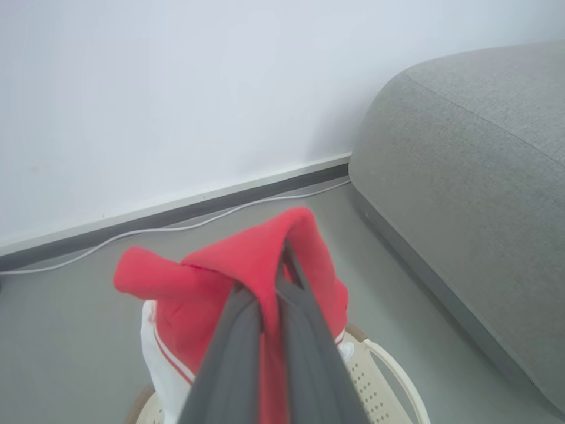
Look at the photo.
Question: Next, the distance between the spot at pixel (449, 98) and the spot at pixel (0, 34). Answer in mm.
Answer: 618 mm.

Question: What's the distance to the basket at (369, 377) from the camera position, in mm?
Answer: 366 mm.

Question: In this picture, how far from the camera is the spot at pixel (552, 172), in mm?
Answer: 315 mm.

